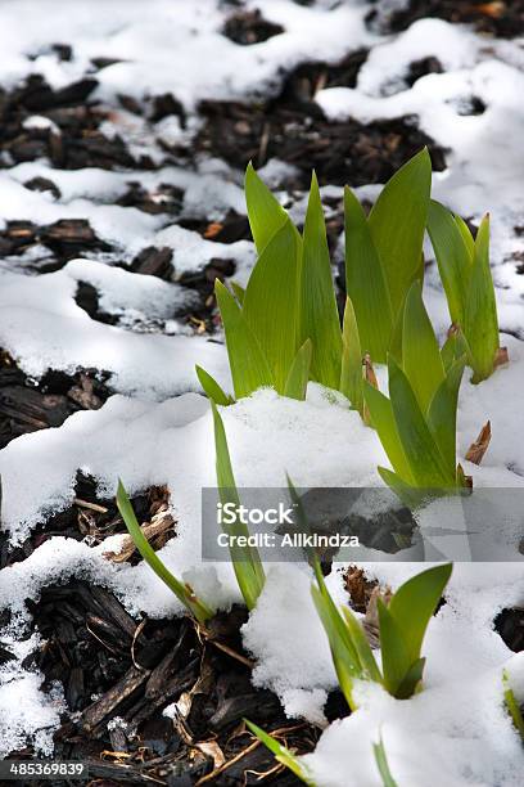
<question>What's the actual width across the bulb plant sprout at pixel (x=287, y=309)?
(A) 7 centimeters
(B) 4 centimeters</question>
<answer>(A)</answer>
<question>Sanity check: how long is the clump of green shoots at pixel (x=420, y=405) really?
(A) 10 centimeters
(B) 5 centimeters</question>
<answer>(A)</answer>
<question>Held next to each other, which is bigger, the green sprout emerging from snow at pixel (x=238, y=553) or the thin grass blade at pixel (x=157, y=562)?
(A) the green sprout emerging from snow
(B) the thin grass blade</question>
<answer>(A)</answer>
<question>From this photo, how wide is the clump of green shoots at pixel (x=420, y=405), in centimeters?</question>
<answer>4 centimeters.</answer>
<question>What is the longest measurement of the green leaf blade at pixel (x=320, y=296)?
(A) 11 centimeters
(B) 7 centimeters</question>
<answer>(A)</answer>
<question>how big is the bulb plant sprout at pixel (x=287, y=309) lengthwise
(A) 4 centimeters
(B) 7 centimeters
(C) 12 centimeters</question>
<answer>(C)</answer>
